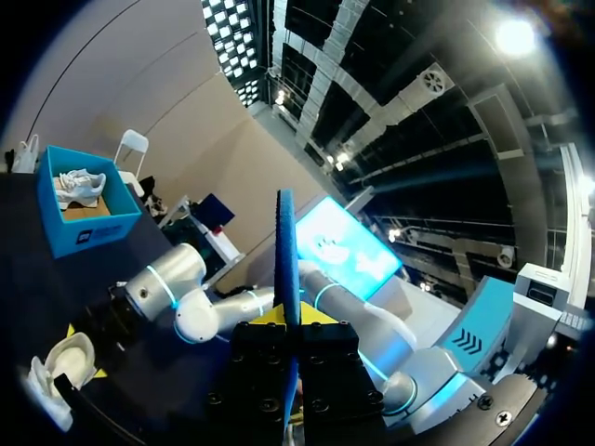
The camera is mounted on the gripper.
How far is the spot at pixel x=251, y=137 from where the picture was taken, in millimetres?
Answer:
2314 mm
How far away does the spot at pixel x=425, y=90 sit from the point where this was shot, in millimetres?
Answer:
2970 mm
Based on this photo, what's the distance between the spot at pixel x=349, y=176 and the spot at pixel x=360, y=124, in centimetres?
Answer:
301.3 cm
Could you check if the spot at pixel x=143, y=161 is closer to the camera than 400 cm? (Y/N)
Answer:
Y
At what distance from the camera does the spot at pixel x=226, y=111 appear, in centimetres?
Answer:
210.4 cm
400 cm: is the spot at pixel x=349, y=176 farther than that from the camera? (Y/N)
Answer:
Y
